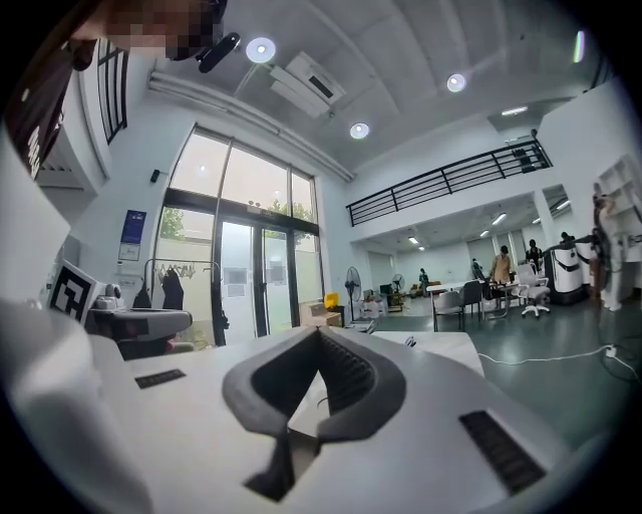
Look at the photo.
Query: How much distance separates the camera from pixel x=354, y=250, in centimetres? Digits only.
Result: 476.3
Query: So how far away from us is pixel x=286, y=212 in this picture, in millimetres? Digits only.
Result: 3537
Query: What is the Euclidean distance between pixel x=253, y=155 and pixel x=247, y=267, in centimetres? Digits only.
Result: 271.7
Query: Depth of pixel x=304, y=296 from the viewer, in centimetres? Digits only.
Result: 338.2
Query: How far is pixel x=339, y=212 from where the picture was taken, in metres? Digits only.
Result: 4.597
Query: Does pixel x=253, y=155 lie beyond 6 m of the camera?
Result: no
